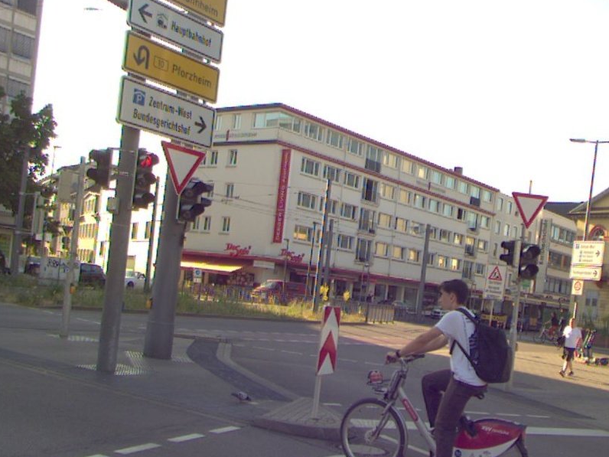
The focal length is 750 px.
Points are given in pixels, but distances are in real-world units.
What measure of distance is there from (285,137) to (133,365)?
52.8m

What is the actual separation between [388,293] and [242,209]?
765 inches

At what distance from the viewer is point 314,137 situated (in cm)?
6760

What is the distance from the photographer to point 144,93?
1128 centimetres

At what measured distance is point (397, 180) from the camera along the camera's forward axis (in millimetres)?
76995

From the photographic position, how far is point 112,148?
11.6 meters

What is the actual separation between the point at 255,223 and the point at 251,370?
1971 inches

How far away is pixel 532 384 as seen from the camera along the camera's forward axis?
18.2m

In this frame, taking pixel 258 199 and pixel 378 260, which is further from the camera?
pixel 378 260

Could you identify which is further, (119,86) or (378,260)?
(378,260)

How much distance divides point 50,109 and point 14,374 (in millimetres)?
42434

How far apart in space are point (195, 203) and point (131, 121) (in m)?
3.03

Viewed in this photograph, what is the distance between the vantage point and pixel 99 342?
15.4m

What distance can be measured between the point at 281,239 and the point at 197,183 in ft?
160

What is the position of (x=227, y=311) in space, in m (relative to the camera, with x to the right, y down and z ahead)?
(-3.15, 3.37, 31.47)

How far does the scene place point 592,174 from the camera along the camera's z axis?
1228 inches

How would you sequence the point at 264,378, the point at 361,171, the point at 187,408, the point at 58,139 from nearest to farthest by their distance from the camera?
the point at 187,408 → the point at 264,378 → the point at 58,139 → the point at 361,171

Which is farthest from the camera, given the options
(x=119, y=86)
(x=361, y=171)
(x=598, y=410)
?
(x=361, y=171)

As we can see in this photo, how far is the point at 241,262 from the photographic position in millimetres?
63670

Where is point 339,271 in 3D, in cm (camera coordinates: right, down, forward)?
(320, 377, 6763)

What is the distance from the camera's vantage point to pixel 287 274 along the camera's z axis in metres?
64.9

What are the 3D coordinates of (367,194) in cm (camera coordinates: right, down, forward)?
(667, -339, 7872)

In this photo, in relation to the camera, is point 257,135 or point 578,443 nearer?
point 578,443
